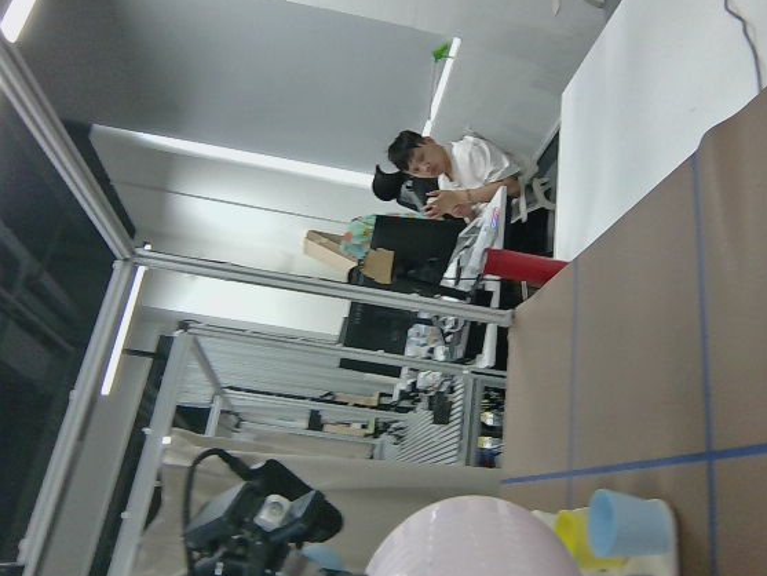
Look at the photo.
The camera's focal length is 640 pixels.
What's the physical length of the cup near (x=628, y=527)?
10.2 centimetres.
